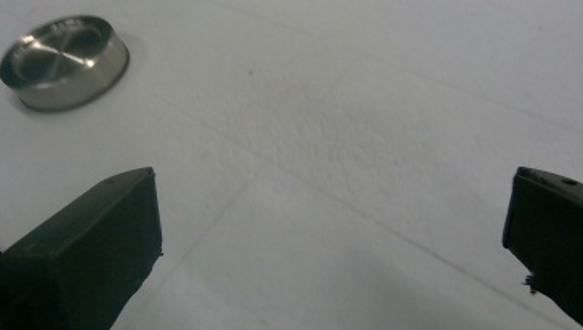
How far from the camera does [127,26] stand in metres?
0.260

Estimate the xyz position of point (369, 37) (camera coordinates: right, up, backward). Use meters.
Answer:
(0.050, 0.082, -0.221)

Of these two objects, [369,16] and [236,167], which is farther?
[369,16]

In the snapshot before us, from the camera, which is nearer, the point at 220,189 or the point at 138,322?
the point at 138,322

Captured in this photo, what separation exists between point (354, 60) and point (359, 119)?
4.7cm

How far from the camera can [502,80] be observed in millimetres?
188

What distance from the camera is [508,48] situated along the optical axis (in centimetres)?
20.1

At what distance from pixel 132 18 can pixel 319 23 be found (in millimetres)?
145

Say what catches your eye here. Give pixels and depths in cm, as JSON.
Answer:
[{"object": "lid", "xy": [63, 61], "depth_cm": 21.5}]

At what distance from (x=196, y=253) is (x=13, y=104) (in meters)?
0.173

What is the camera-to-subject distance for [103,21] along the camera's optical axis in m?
0.233

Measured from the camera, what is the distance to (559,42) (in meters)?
0.198

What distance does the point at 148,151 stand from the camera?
7.59 inches

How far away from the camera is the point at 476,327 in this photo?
0.128 meters

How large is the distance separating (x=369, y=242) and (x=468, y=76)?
115 mm

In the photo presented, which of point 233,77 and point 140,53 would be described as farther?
point 140,53

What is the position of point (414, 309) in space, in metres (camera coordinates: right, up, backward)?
(0.048, -0.056, -0.134)

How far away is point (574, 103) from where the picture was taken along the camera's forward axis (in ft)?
0.574
